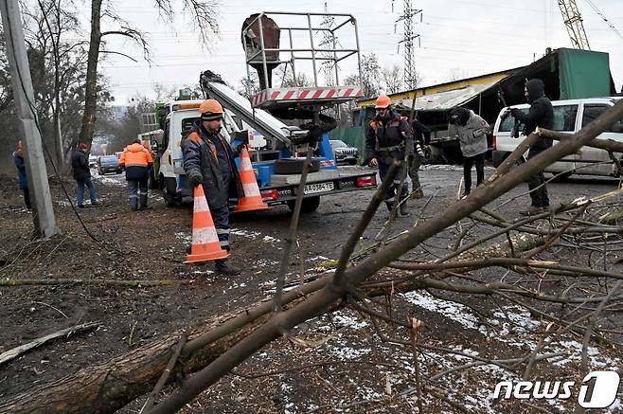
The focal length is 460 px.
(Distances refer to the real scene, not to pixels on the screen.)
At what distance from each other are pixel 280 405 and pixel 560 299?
1.48 meters

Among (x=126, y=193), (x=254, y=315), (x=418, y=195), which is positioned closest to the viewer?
(x=254, y=315)

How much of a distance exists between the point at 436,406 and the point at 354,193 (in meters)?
8.92

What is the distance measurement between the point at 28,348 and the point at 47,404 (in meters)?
1.43

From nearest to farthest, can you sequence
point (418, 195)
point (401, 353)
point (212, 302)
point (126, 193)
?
1. point (401, 353)
2. point (212, 302)
3. point (418, 195)
4. point (126, 193)

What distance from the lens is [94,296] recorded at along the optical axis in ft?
14.4

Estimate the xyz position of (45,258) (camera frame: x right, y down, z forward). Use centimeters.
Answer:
(-325, 62, 566)

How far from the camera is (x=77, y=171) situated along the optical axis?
37.7ft

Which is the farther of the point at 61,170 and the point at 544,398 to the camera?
the point at 61,170

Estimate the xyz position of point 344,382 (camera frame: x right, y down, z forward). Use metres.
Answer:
(0.18, 0.98, 2.59)

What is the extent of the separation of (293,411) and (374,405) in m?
0.42

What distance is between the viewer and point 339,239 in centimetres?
625

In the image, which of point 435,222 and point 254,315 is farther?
point 254,315

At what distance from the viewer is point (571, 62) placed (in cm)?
1419

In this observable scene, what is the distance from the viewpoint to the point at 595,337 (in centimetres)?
236

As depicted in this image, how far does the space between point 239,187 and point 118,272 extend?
5.44 ft

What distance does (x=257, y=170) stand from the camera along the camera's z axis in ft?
23.4

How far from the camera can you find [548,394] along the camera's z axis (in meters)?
2.31

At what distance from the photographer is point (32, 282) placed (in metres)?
4.54

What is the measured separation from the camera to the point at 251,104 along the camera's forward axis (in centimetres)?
736

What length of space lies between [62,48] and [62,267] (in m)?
25.8

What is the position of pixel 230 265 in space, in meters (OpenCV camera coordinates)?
(-0.90, 0.65, 5.14)

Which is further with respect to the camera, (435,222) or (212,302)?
(212,302)
